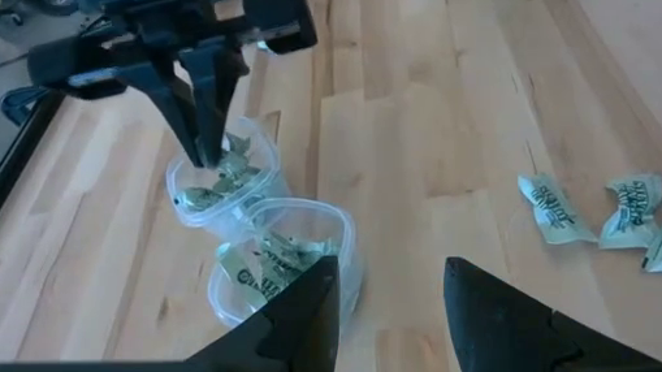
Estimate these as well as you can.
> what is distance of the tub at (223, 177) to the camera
It's about 12.4 inches away.
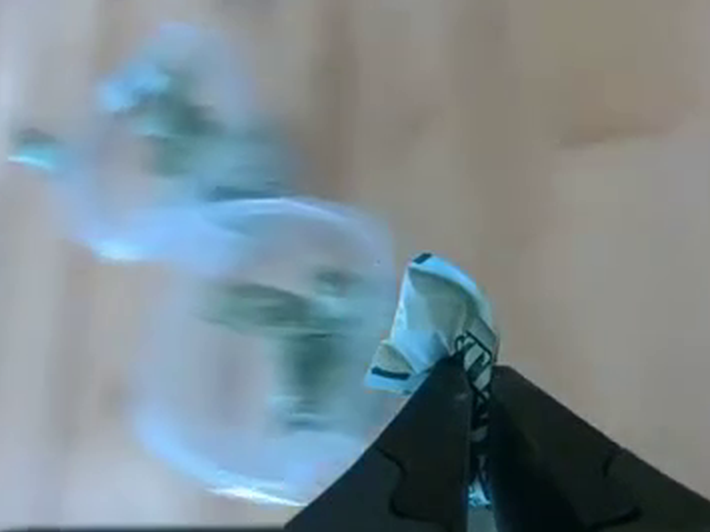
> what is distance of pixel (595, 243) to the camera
It's about 7.8 inches away.
